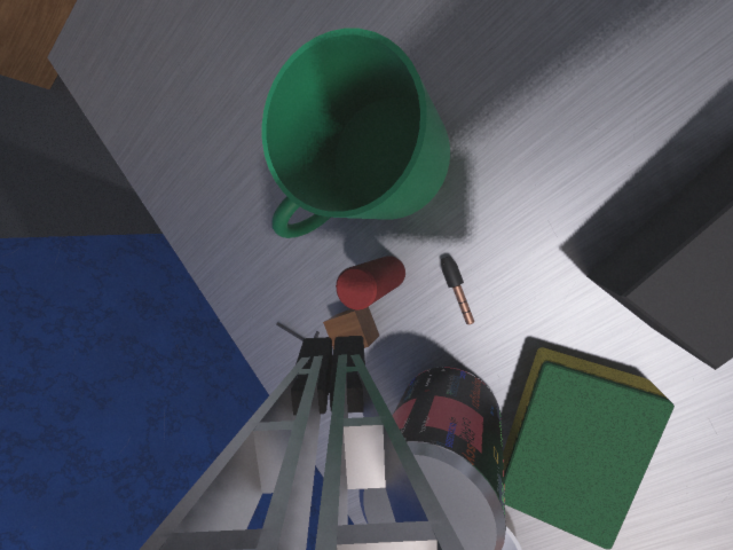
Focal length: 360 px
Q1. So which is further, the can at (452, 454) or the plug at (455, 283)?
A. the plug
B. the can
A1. A

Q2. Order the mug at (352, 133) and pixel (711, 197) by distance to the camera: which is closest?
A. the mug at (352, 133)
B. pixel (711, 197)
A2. B

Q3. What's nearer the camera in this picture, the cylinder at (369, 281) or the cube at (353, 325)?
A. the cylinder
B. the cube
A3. A

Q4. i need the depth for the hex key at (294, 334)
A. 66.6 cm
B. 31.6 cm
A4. B

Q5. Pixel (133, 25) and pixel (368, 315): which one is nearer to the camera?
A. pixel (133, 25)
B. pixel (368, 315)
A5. B

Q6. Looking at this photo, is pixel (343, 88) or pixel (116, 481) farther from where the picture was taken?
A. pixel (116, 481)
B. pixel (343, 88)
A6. A

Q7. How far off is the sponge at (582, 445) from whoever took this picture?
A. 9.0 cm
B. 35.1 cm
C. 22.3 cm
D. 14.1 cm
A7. C

